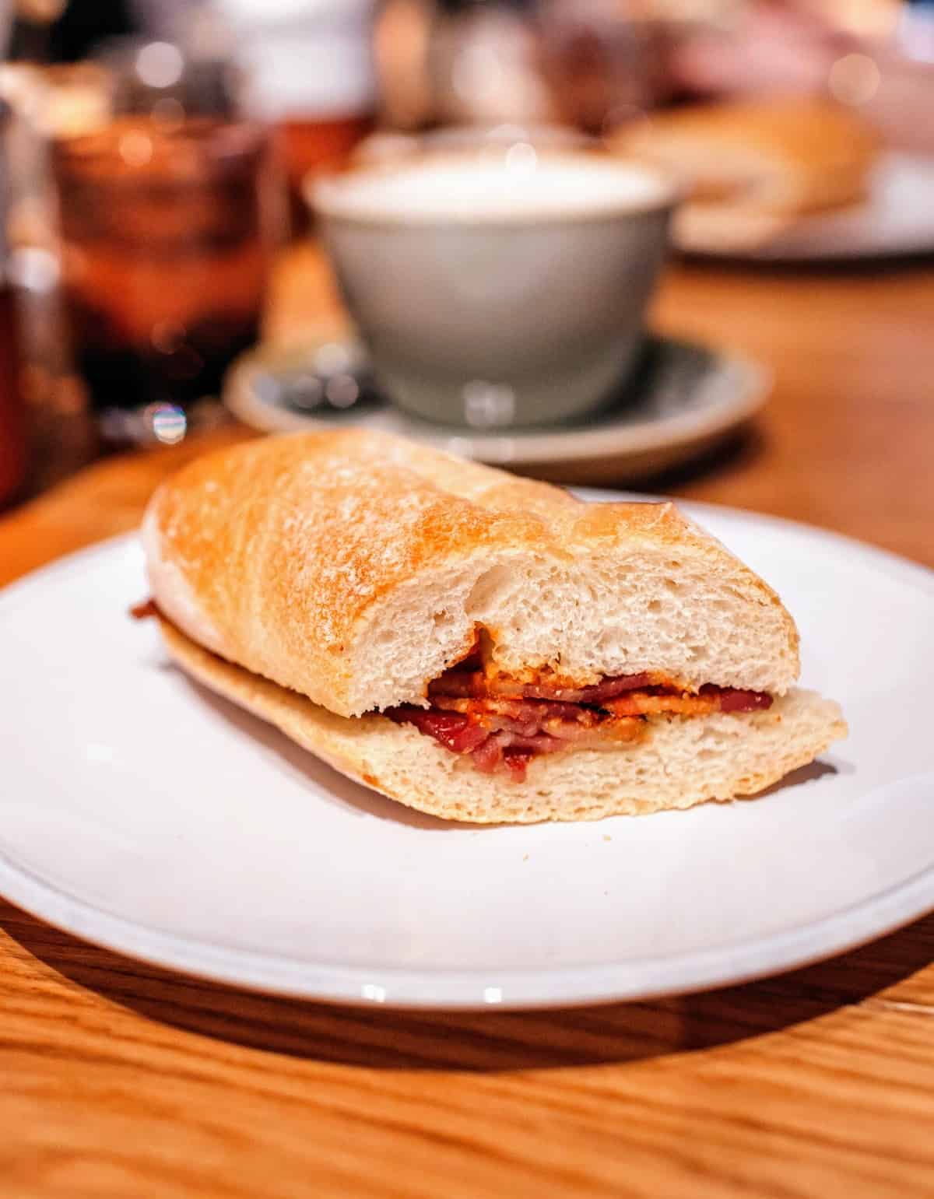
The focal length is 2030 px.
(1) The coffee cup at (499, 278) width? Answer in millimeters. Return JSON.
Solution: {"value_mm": 83}
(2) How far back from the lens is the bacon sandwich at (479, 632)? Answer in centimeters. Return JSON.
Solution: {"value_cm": 37.9}
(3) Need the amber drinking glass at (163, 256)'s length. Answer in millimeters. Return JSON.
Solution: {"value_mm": 87}
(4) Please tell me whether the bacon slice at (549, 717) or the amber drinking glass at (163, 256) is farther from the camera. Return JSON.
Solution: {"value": "amber drinking glass"}
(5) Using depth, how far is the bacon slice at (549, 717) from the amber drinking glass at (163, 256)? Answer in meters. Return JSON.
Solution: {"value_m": 0.226}
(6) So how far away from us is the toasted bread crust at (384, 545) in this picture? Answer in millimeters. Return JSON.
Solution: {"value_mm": 371}
